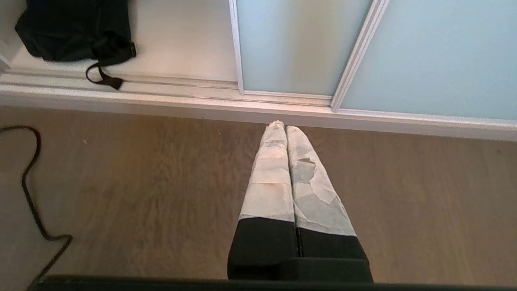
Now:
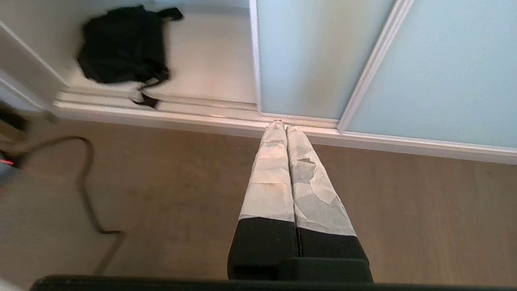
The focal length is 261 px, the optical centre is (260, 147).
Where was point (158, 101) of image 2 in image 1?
[121, 81]
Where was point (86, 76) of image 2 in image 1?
[32, 54]
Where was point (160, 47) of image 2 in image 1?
[122, 19]
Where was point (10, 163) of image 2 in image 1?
out of view
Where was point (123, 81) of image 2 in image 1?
[78, 59]
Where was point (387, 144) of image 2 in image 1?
[387, 123]
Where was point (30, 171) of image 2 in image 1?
out of view
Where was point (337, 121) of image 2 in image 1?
[330, 98]
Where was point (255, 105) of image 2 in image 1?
[236, 83]
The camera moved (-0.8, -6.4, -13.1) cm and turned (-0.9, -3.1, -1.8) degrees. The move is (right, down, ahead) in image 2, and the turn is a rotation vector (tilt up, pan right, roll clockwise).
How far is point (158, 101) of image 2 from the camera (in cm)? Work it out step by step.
In image 1: (121, 81)
Lens distortion: small
Corrected for the turn = (121, 81) rotated by (0.9, 3.1, 1.8) degrees = (140, 74)
Disparity in y = 74 − 101 = -27 px
Pixels from centre = 74 − 147 = -73 px
Depth = (focal length × move down − pixels from centre × move ahead) / disparity = (261 × (-6.4) − (-73) × (-13.1)) / (-27) = (-1670.4 − 956.3) / (-27) = -2626.7 / (-27) = 97.3 cm
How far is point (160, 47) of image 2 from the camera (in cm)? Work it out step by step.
In image 1: (122, 19)
Lens distortion: small
Corrected for the turn = (122, 19) rotated by (0.9, 3.1, 1.8) degrees = (143, 13)
Disparity in y = 13 − 47 = -34 px
Pixels from centre = 13 − 147 = -134 px
Depth = (focal length × move down − pixels from centre × move ahead) / disparity = (261 × (-6.4) − (-134) × (-13.1)) / (-34) = (-1670.4 − 1755.4) / (-34) = -3425.8 / (-34) = 100.8 cm
